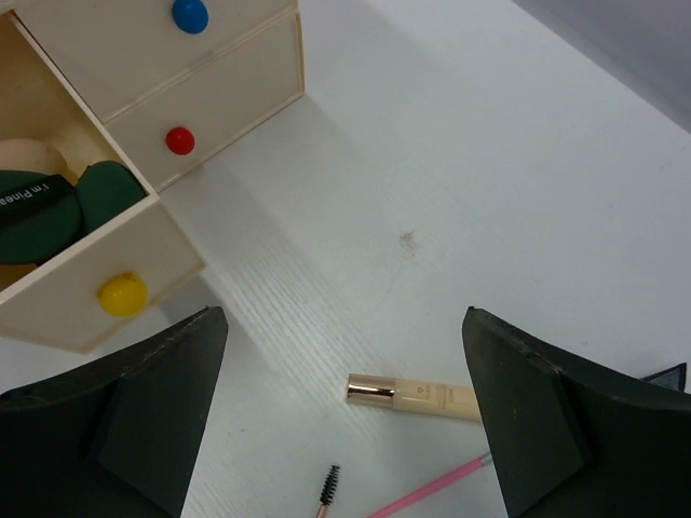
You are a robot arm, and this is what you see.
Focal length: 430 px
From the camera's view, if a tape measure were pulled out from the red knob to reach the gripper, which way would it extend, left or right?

right

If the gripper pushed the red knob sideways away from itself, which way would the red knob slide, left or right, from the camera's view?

left

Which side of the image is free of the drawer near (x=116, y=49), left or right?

right

